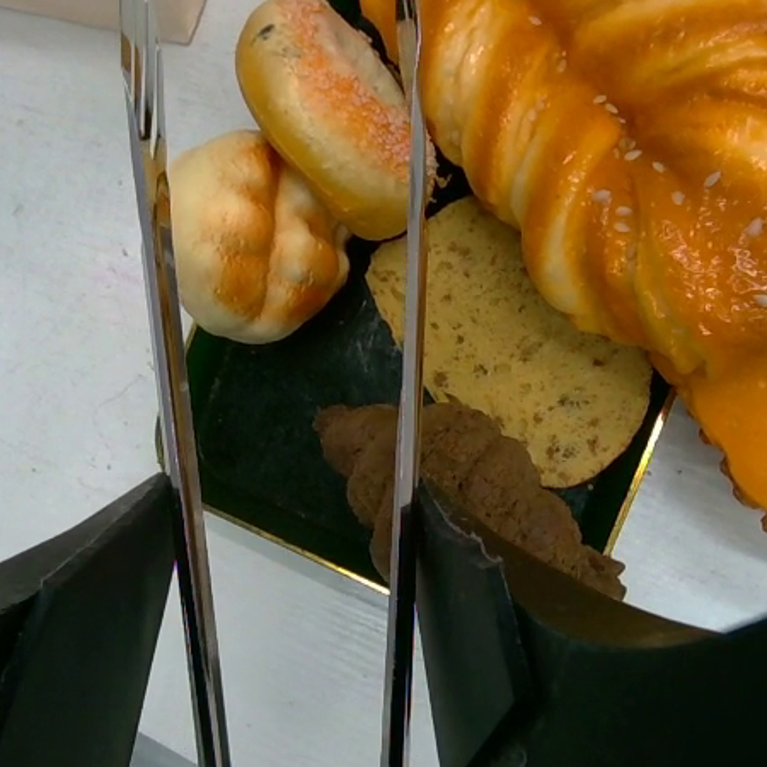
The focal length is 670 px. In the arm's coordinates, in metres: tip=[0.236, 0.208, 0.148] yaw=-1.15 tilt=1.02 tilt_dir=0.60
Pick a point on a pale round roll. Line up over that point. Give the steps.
Pale round roll: at (326, 103)
Going straight down, the gripper lands at: (365, 492)
Gap right in the picture ~ -0.005 m
Gap up in the picture ~ 0.119 m
Picture right, in the arm's axes = (cos(yaw), sin(yaw)) = (cos(-1.15), sin(-1.15)) = (0.408, -0.913)
Picture up, in the arm's axes = (-sin(yaw), cos(yaw)) = (0.913, 0.408)
Move = gap right * picture right + gap up * picture up = -0.005 * (0.408, -0.913) + 0.119 * (0.913, 0.408) = (0.107, 0.053) m
New position = tip + move = (0.236, 0.208) + (0.107, 0.053) = (0.343, 0.261) m
Distance to move = sqrt(0.107**2 + 0.053**2) = 0.119 m
Lined up before the move (within 0.02 m)? 0.119 >= 0.02, so no
